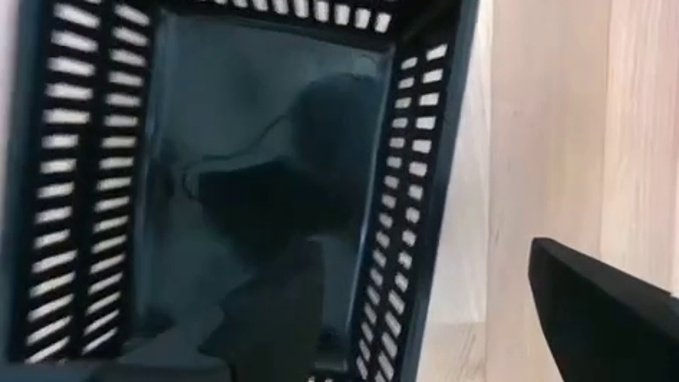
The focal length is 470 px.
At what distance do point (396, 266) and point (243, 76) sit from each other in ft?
0.28

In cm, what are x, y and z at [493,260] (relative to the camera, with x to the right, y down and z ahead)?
(6.1, 2.7, 17.8)

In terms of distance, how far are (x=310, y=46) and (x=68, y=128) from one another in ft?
0.27

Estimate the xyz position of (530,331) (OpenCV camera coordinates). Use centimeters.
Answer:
(7.7, 5.6, 17.9)

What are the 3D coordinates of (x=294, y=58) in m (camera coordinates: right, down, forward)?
(-0.016, -0.048, 0.170)

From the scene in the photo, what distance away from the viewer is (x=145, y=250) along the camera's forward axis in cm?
17.7

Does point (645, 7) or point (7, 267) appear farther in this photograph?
point (645, 7)

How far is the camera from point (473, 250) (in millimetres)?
177

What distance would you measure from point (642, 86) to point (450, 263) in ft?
0.34

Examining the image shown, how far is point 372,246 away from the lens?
17.0 centimetres

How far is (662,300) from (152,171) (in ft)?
0.53

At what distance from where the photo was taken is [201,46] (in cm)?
17.0

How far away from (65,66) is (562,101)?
16.6 cm

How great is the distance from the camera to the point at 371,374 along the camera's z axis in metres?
0.16

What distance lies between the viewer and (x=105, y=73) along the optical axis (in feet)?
0.50

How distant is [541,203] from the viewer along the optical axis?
6.91 inches

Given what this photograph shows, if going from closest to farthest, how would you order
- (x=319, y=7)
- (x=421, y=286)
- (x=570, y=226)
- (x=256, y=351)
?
(x=256, y=351) → (x=421, y=286) → (x=319, y=7) → (x=570, y=226)

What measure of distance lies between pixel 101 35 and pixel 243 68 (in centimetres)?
4.4

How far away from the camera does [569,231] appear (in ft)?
0.58

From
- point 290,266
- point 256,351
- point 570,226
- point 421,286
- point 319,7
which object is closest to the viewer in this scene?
point 256,351

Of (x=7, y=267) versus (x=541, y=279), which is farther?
(x=7, y=267)

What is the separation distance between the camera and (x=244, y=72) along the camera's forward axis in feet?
0.56
